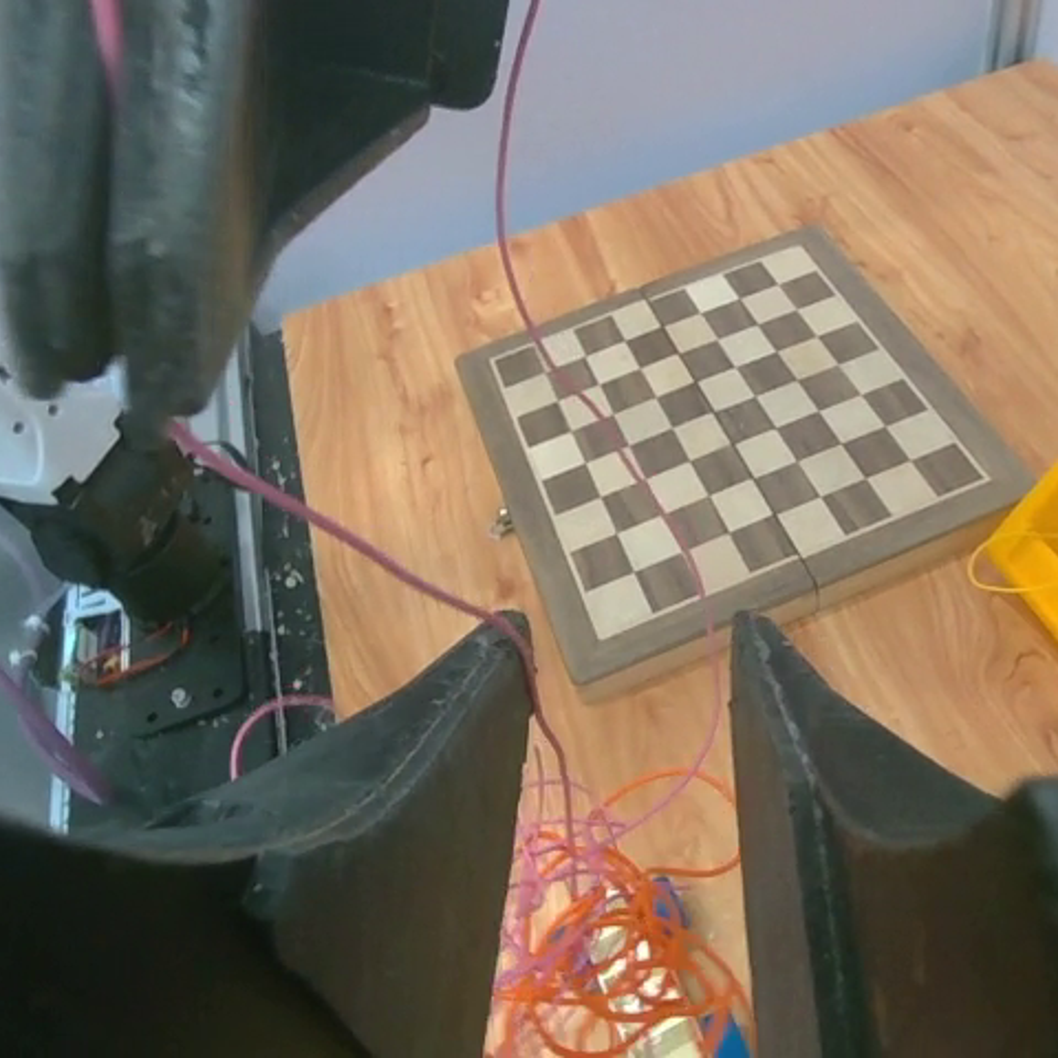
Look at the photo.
> Considering the gripper fingers open to 60cm, is the checkerboard at (743, 384) narrow enough to fit between them? Reply YES or NO.
YES.
> Keeping the camera still, which direction would the checkerboard at (743, 384) have to move to be centred left-to-right in the image? Answer left or right.
Left.
